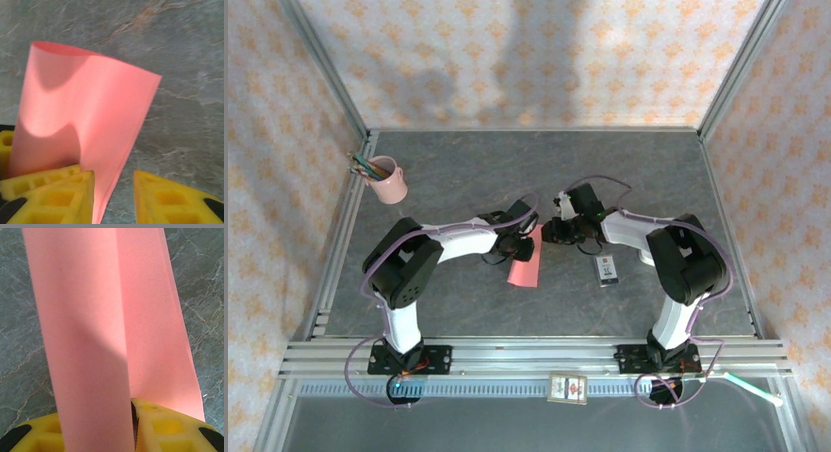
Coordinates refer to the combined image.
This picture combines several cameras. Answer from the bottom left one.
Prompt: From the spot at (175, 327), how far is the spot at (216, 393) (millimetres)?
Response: 44 millimetres

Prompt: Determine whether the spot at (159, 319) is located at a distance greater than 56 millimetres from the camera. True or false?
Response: true

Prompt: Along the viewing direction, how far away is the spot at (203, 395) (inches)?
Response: 3.9 inches

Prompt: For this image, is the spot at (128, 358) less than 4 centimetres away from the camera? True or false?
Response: false

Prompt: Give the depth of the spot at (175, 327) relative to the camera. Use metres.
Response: 0.092 metres

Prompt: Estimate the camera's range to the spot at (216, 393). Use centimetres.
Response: 9.9 centimetres

